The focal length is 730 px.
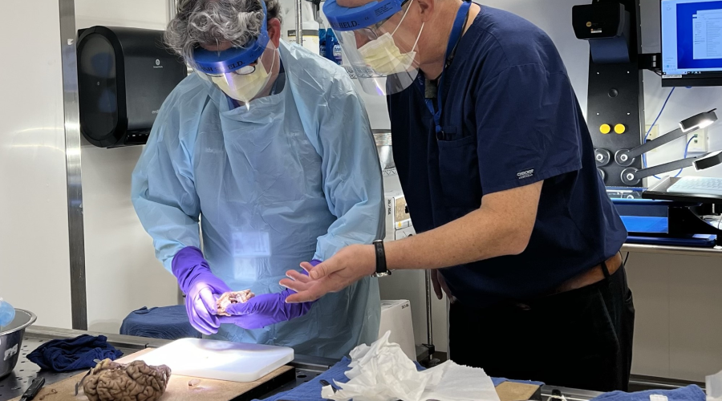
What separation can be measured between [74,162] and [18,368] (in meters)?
1.46

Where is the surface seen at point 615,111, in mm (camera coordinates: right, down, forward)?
(1106, -388, 3164)

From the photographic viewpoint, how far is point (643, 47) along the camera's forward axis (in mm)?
3367

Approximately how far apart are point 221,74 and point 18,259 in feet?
4.84

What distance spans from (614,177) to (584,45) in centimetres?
71

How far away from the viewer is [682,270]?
3.40 meters

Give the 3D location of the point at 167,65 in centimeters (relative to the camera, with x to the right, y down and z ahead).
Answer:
(-80, -56, 301)

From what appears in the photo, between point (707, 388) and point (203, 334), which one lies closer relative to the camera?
point (707, 388)

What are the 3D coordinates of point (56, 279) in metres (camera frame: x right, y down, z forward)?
(-1.13, 0.29, 2.71)

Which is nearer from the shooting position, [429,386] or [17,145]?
[429,386]

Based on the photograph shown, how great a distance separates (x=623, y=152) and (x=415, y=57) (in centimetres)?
202

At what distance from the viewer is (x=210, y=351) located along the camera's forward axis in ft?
4.82

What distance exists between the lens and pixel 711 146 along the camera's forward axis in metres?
3.27

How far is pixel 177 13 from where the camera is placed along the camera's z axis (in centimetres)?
155

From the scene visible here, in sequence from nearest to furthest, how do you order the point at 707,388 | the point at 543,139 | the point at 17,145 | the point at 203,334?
1. the point at 707,388
2. the point at 543,139
3. the point at 203,334
4. the point at 17,145

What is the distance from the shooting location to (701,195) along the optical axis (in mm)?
2553

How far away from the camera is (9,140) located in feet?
8.43

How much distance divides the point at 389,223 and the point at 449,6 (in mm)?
1942

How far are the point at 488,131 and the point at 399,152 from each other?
1.23 feet

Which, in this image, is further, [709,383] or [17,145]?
[17,145]

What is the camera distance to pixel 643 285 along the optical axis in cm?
350

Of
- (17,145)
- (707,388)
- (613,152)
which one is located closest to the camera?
(707,388)

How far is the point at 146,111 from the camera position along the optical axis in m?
2.92
